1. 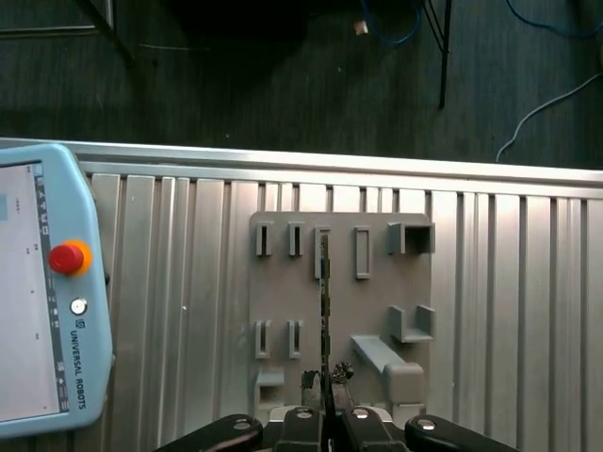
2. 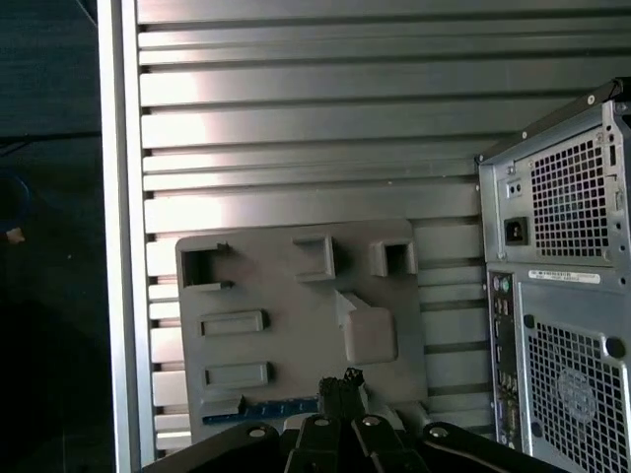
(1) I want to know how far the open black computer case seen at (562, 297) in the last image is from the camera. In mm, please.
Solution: The depth of the open black computer case seen at (562, 297) in the last image is 255 millimeters.
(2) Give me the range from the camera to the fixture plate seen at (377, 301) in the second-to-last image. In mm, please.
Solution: In camera coordinates, the fixture plate seen at (377, 301) in the second-to-last image has a depth of 427 millimeters.
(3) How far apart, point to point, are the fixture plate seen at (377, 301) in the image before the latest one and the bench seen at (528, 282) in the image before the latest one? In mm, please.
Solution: The vector from the fixture plate seen at (377, 301) in the image before the latest one to the bench seen at (528, 282) in the image before the latest one has a length of 189 millimeters.
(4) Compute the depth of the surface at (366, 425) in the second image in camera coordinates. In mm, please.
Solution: Along the camera's viewing axis, the surface at (366, 425) in the second image is 110 millimeters out.
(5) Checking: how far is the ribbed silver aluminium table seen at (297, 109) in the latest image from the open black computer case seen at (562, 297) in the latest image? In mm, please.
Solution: The 3D distance between the ribbed silver aluminium table seen at (297, 109) in the latest image and the open black computer case seen at (562, 297) in the latest image comes to 267 millimeters.
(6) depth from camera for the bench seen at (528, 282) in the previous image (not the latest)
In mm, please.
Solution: Along the camera's viewing axis, the bench seen at (528, 282) in the previous image (not the latest) is 447 millimeters out.
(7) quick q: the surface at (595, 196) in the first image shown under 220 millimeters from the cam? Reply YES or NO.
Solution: NO.
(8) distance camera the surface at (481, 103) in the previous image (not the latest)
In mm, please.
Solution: The camera sees the surface at (481, 103) in the previous image (not the latest) at a depth of 1309 millimeters.
